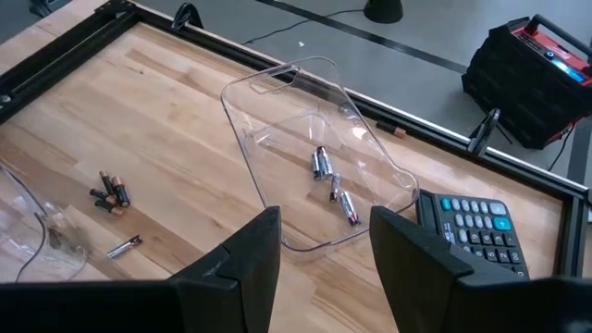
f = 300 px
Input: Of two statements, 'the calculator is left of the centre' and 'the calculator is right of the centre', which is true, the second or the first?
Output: the second
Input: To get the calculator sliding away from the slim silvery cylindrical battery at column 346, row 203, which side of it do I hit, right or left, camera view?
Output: left
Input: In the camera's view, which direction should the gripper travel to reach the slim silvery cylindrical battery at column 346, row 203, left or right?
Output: right
